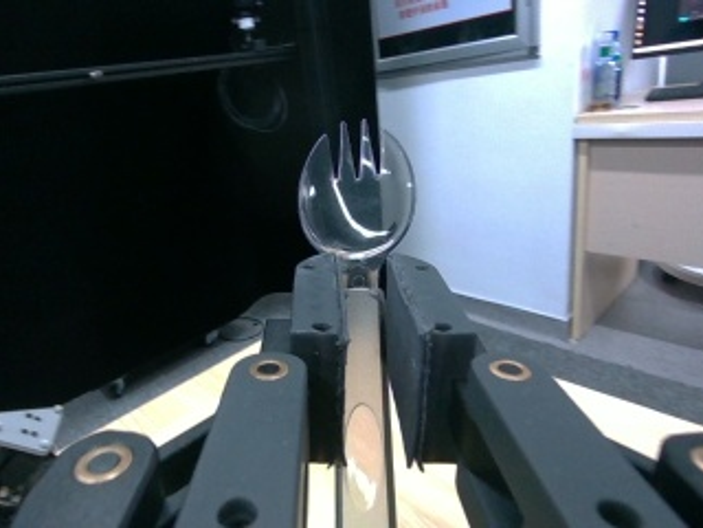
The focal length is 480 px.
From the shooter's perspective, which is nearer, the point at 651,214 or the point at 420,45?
the point at 651,214

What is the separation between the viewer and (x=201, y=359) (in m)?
1.805

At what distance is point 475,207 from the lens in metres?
1.737

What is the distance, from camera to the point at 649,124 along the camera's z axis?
128.0 centimetres

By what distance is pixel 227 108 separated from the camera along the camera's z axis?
5.172 feet

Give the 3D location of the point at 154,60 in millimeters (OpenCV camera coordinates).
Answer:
(-582, -601, 1370)

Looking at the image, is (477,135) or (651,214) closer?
(651,214)

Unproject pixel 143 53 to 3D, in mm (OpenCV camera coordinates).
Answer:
(-604, -610, 1344)

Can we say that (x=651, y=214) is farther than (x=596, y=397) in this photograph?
Yes

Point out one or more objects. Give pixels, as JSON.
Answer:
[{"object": "clear spork", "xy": [356, 199]}]

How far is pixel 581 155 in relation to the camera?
1.433 meters

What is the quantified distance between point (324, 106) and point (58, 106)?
2.638 ft

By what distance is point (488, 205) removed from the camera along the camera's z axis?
1.700 metres

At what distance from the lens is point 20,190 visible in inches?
47.04

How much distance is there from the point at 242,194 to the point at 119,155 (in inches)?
17.60

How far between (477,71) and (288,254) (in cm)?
93.3

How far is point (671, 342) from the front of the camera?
5.105 feet

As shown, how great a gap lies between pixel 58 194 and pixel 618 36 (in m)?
1.663
